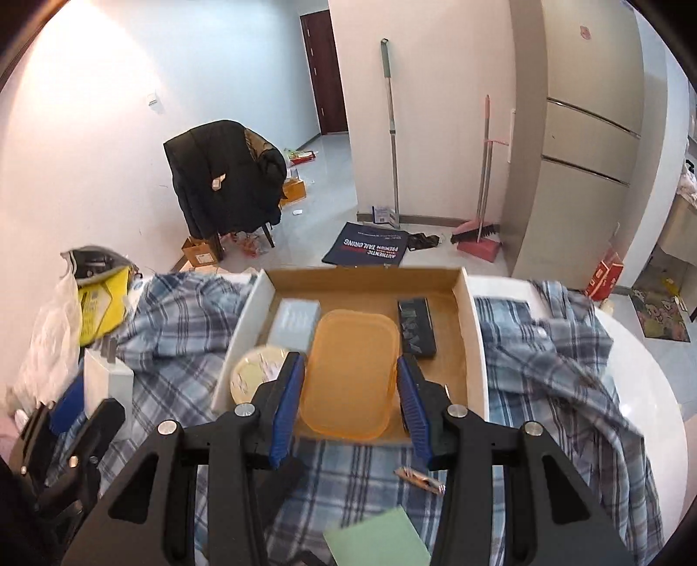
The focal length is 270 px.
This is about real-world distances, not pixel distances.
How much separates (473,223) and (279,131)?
258.4 centimetres

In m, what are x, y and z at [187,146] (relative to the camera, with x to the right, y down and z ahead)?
(-0.809, -0.732, 1.038)

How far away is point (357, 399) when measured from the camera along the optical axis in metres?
0.107

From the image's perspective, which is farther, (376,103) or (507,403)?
(376,103)

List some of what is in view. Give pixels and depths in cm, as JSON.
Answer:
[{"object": "orange lid", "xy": [351, 375], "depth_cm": 11.1}]

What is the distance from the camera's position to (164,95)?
1181 millimetres

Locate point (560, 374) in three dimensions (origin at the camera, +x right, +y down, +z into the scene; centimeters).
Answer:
(20.8, 8.1, 19.0)

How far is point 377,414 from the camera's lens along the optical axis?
0.104 m

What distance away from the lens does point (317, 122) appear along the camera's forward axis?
11.928 ft

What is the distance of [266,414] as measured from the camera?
78mm

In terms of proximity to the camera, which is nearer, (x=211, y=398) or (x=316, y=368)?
(x=316, y=368)

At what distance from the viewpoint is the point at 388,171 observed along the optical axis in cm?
145.7

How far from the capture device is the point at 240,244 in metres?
1.756

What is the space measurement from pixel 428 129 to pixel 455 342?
1352 mm

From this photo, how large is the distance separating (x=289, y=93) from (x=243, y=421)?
3785 millimetres

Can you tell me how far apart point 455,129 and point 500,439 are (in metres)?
1.510

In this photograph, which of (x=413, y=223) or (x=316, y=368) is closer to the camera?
(x=316, y=368)

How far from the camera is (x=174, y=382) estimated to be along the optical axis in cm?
26.6
